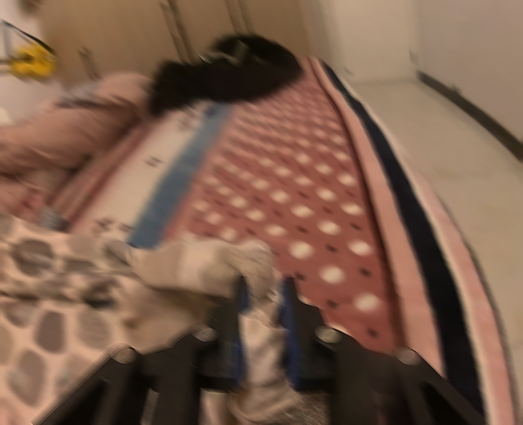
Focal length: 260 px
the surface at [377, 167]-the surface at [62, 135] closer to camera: the surface at [377, 167]
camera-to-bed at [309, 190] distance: 33.5 cm
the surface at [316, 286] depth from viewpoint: 22.5 cm
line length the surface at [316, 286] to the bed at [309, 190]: 14.5 cm
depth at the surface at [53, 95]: 162.2 cm
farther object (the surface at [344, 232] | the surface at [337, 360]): the surface at [344, 232]
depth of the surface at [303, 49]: 155.3 cm
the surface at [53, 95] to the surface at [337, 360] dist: 267.0 cm
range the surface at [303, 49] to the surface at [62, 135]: 156.9 cm
